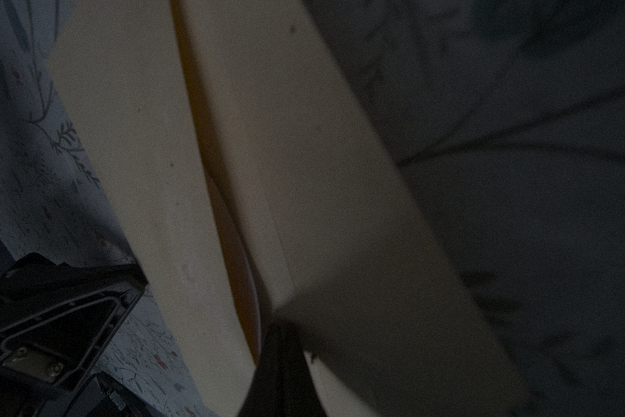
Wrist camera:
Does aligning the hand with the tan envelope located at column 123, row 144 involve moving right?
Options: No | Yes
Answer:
No
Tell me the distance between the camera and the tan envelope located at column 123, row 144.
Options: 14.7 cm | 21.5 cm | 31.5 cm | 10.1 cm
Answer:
10.1 cm
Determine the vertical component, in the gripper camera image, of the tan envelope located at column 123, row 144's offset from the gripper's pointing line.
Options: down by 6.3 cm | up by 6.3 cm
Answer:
up by 6.3 cm
